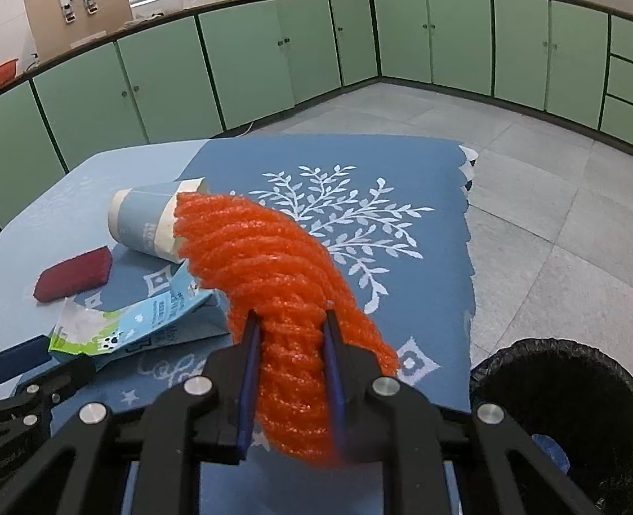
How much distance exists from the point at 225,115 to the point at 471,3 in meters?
1.63

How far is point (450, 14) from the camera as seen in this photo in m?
1.64

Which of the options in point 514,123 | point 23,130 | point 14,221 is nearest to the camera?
point 14,221

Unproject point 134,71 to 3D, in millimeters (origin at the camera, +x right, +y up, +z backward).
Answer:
(-844, 868, -1284)

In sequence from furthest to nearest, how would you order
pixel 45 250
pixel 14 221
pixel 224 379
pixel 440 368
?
pixel 14 221 → pixel 45 250 → pixel 440 368 → pixel 224 379

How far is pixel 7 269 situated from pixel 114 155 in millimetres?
275

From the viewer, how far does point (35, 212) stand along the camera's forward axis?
383 mm

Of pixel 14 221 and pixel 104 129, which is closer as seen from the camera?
pixel 14 221

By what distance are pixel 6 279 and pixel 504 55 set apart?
90.53 inches

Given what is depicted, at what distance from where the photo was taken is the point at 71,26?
1.09 m

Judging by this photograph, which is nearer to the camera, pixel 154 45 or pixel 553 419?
pixel 553 419

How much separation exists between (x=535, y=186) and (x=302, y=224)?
1.25 m

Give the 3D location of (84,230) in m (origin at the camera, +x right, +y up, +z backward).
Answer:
(-0.259, 0.027, -0.324)

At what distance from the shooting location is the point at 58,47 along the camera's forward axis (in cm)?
109.7

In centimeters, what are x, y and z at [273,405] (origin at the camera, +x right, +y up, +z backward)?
(-1.2, -4.5, -9.7)

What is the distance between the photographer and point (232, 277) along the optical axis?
0.355 ft

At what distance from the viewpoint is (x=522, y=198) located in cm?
109.7

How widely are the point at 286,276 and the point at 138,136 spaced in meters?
1.71

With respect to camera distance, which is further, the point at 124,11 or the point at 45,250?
the point at 124,11

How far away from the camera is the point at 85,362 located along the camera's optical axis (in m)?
0.15

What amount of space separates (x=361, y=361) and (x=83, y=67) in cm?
169.6

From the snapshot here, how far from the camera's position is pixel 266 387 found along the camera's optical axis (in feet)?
0.33

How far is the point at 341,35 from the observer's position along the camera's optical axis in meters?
1.96
